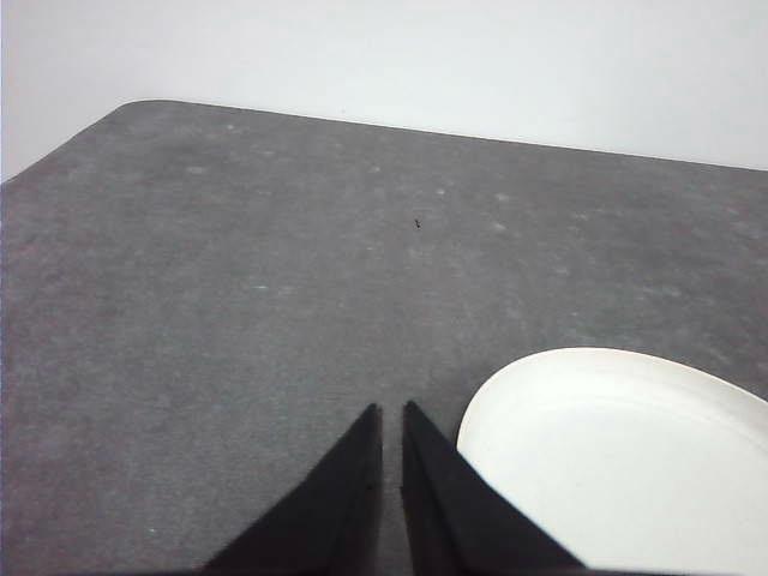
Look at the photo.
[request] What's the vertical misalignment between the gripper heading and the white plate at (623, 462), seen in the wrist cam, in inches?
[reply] 4.4 inches down
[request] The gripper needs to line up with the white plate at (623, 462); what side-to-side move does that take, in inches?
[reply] 4.6 inches to the right
